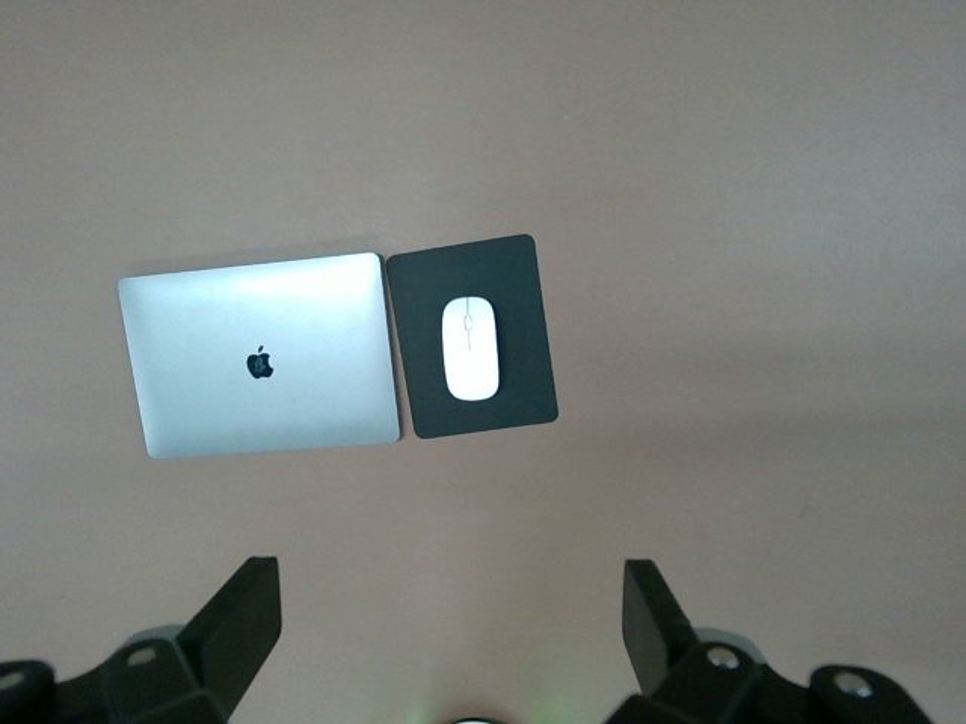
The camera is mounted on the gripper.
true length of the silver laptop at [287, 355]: 302 millimetres
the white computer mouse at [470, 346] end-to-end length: 112 millimetres
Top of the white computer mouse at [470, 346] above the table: 25 millimetres
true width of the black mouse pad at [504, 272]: 162 millimetres
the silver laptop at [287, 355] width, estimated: 209 millimetres
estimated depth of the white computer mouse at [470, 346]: 624 millimetres
